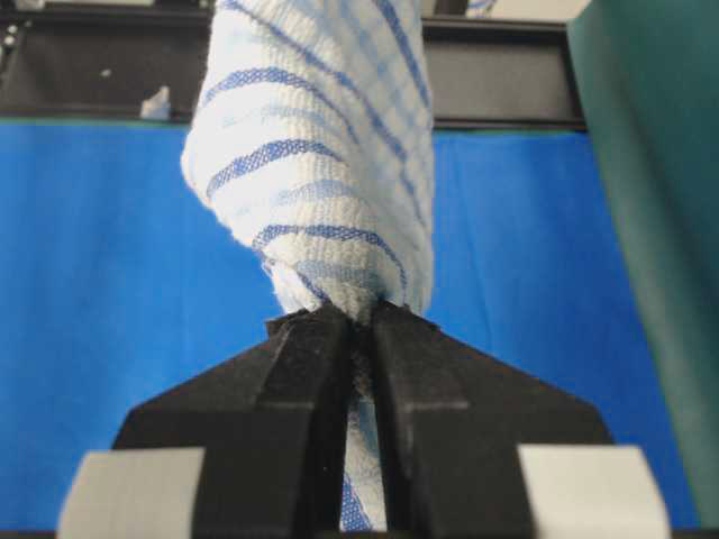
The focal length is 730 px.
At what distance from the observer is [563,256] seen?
0.737m

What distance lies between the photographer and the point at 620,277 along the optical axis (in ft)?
2.403

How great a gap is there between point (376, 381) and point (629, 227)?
0.690m

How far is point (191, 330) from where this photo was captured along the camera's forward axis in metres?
0.644

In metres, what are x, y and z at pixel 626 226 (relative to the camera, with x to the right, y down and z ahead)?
(0.283, -0.056, 0.762)

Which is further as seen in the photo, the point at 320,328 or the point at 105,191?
the point at 105,191

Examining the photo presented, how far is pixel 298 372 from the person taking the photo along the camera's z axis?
0.326 feet

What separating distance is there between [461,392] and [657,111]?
725 millimetres

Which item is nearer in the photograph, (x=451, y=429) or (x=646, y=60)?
(x=451, y=429)

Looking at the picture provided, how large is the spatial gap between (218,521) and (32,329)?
61.1 centimetres

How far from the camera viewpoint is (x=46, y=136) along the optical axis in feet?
2.404

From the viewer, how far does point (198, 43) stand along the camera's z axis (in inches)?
32.78

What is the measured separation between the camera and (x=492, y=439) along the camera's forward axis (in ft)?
0.263

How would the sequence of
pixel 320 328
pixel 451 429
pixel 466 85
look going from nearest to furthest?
pixel 451 429 < pixel 320 328 < pixel 466 85

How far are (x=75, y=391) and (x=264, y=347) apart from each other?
21.50 inches

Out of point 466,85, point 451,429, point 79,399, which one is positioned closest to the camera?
point 451,429

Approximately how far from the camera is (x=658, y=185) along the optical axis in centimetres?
74.1

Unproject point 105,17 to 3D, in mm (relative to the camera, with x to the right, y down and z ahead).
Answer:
(-283, -298, 826)

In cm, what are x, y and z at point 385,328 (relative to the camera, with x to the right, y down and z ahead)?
(0.5, 0.8, 12.3)

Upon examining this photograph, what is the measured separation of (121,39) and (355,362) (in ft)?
2.570

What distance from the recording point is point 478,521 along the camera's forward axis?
0.078 meters

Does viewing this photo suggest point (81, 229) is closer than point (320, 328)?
No

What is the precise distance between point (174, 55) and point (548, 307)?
0.493 meters
